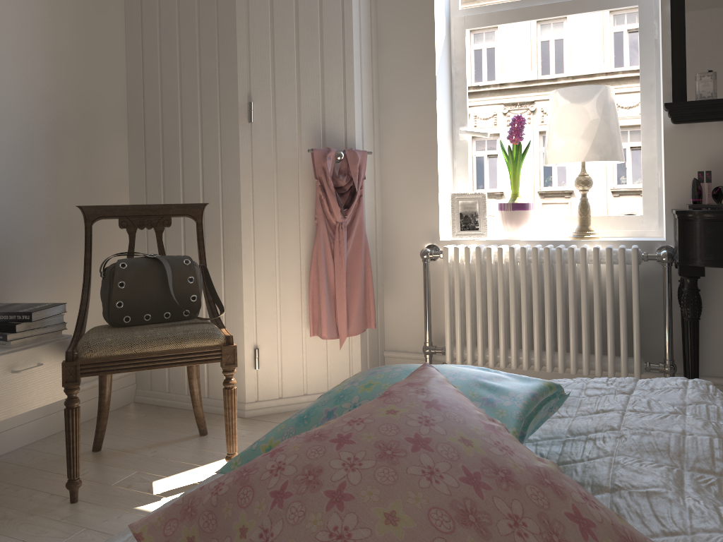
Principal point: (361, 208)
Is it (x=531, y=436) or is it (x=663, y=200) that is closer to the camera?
(x=531, y=436)

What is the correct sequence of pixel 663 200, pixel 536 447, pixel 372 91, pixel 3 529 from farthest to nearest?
pixel 372 91
pixel 663 200
pixel 3 529
pixel 536 447

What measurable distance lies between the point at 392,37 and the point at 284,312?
1399 mm

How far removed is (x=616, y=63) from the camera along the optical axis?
2822 mm

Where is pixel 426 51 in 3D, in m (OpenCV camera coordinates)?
(0.31, -0.73, 2.92)

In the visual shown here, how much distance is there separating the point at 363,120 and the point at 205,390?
1378 millimetres

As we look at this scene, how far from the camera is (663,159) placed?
2.60m

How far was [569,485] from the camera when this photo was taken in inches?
21.1

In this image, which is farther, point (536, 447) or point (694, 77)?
point (694, 77)

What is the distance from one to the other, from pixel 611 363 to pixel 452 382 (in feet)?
6.23

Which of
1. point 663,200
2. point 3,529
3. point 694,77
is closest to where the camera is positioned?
point 3,529

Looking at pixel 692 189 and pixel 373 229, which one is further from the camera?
pixel 373 229

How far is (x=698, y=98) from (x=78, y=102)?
8.19ft

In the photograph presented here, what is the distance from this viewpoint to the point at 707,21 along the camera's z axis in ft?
8.02

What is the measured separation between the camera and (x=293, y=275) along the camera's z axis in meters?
2.67

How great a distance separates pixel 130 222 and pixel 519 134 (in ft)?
5.61

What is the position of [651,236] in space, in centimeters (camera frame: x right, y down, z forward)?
(130, 13, 279)

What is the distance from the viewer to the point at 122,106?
2.81 metres

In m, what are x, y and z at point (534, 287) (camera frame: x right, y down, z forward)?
(0.72, 0.33, 2.58)

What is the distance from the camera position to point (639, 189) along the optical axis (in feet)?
9.16

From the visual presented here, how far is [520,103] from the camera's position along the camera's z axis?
118 inches

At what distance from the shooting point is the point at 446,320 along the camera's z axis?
2.73m

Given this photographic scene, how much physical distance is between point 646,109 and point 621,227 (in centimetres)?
53
